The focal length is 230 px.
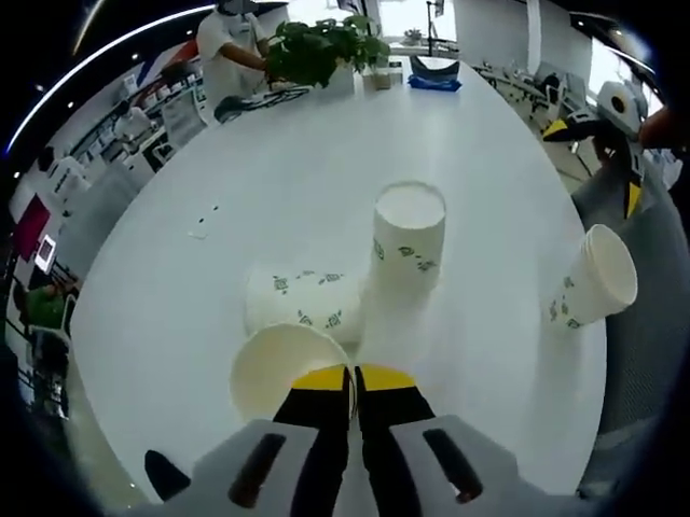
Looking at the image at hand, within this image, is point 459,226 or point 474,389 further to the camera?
point 459,226

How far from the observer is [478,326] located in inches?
7.08

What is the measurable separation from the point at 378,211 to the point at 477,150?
1.031 ft

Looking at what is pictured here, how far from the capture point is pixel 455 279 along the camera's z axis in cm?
21.0

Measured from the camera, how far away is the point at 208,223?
1.071ft

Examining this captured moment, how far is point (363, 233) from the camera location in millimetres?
260

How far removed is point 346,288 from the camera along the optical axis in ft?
0.530

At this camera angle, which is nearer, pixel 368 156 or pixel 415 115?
pixel 368 156

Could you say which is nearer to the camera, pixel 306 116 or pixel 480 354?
pixel 480 354

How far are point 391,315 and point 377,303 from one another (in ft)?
0.058

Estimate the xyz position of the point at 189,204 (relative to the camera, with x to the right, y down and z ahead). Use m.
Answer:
(-0.336, -0.113, 0.383)

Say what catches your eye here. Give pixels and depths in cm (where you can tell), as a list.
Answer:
- white table [270, 194]: 33.5 cm
- potted plant [323, 49]

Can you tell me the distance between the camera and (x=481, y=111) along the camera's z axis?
0.441 m

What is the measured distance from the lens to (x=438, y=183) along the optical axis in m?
0.291

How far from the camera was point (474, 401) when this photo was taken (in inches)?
5.63

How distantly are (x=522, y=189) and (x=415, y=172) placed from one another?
176mm

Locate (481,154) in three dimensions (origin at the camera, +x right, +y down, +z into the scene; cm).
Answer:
(23.1, -18.2, 32.2)

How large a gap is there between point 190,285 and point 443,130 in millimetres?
519
